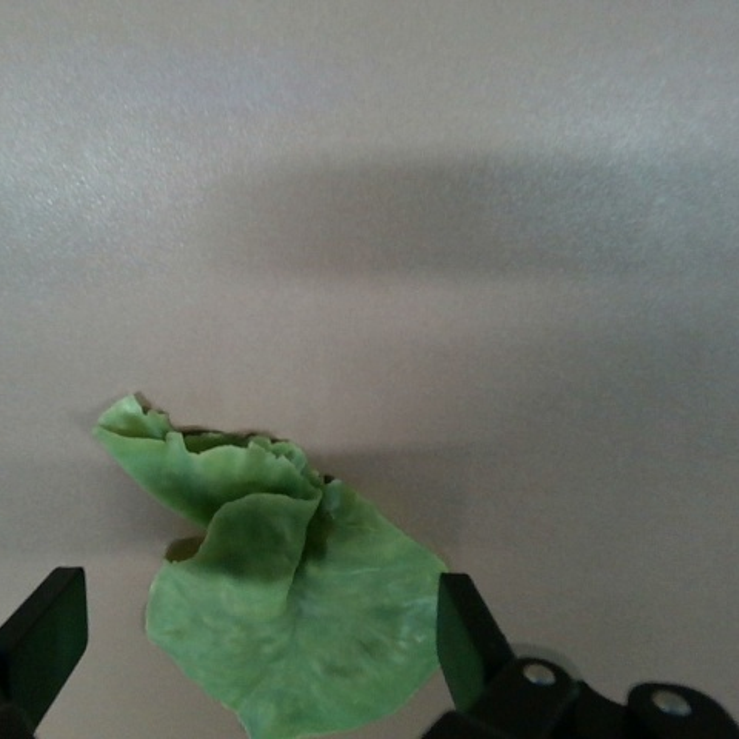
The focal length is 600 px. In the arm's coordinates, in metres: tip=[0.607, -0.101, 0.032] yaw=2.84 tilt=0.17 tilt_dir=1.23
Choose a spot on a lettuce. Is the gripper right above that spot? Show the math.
Lettuce: pixel (297, 615)
Going straight down, the gripper lands at: (266, 565)
Gap right in the picture ≈ 0.008 m
Gap up in the picture ≈ -0.027 m
Picture right, in the arm's axes = (cos(yaw), sin(yaw)) = (cos(2.84), sin(2.84)) = (-0.955, 0.297)
Picture up, in the arm's axes = (-sin(yaw), cos(yaw)) = (-0.297, -0.955)
Move = gap right × picture right + gap up × picture up = 0.008 × (-0.955, 0.297) + (-0.027) × (-0.297, -0.955) = (0.000, 0.028) m
New position = tip + move = (0.607, -0.101) + (0.000, 0.028) = (0.607, -0.073) m
Distance to move = √(0.000² + 0.028²) = 0.028 m
Lined up (within 0.02 m)? 0.028 ≥ 0.02, so no
